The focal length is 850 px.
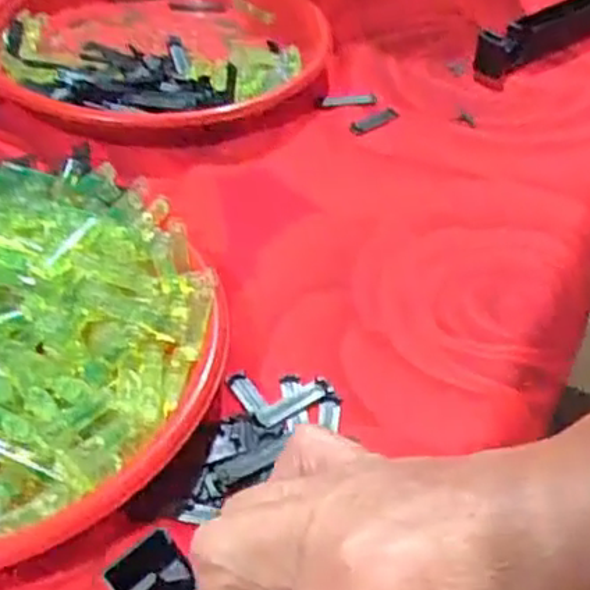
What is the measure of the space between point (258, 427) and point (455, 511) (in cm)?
19.0

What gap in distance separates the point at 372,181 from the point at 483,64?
0.196 meters

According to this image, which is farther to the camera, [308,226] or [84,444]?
[308,226]

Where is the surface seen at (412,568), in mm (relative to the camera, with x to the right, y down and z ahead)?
(29, 67, 207)

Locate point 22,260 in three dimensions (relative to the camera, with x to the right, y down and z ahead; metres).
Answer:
(-0.131, -0.016, 0.413)

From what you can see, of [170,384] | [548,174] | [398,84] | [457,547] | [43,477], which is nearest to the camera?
[457,547]

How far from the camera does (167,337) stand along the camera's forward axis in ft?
1.312

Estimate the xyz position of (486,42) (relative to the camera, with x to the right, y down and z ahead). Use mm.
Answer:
(152, -200, 667)

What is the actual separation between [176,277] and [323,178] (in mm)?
158

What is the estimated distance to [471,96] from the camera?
0.633m

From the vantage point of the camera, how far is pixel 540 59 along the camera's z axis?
0.682 metres

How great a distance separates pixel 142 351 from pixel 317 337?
97 mm

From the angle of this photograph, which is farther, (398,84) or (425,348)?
(398,84)

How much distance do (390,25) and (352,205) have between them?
26.9 centimetres

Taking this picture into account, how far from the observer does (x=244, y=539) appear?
238mm

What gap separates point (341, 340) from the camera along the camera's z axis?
444mm

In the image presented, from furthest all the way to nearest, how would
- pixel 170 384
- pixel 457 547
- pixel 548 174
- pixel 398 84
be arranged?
pixel 398 84 > pixel 548 174 > pixel 170 384 > pixel 457 547

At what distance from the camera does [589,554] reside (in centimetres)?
21.0

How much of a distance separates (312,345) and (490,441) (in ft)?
0.335

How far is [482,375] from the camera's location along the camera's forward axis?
433 mm

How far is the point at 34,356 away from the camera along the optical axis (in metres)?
0.386

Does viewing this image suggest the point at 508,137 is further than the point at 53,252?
Yes

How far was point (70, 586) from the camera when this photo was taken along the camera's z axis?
339 mm
